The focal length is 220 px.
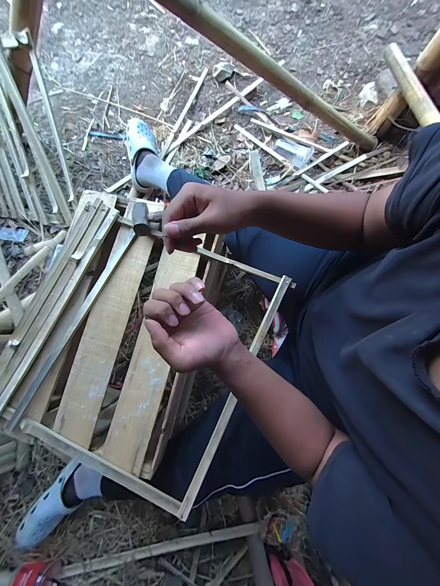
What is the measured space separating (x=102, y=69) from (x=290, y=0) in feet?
2.995

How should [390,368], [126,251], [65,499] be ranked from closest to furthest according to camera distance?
[390,368] → [126,251] → [65,499]

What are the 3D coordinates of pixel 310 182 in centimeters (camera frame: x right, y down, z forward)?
(35.4, -43.6, 86.8)

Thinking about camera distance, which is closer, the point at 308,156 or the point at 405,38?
the point at 308,156

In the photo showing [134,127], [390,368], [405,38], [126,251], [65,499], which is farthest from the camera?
[405,38]

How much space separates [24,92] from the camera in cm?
66.4

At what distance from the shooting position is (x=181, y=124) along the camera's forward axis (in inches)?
37.66

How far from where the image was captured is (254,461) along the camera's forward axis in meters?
0.486

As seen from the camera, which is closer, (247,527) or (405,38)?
(247,527)

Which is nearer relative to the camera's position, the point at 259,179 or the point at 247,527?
the point at 247,527

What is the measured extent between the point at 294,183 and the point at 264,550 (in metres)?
1.240

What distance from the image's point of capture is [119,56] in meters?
1.016

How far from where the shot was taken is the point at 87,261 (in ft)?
1.658

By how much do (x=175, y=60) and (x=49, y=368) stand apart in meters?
1.339

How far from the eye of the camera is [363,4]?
0.988 m

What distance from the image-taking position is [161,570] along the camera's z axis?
0.695 m

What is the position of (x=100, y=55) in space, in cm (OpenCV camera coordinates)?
(-54.9, -109.0, 101.2)

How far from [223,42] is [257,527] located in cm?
134.3

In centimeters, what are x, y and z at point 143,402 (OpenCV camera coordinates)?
(-16.3, 23.5, 47.4)

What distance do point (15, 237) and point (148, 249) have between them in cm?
72.8

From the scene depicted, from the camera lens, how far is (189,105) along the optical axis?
3.206 feet

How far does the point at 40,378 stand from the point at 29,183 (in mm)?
700

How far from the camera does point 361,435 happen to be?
249mm
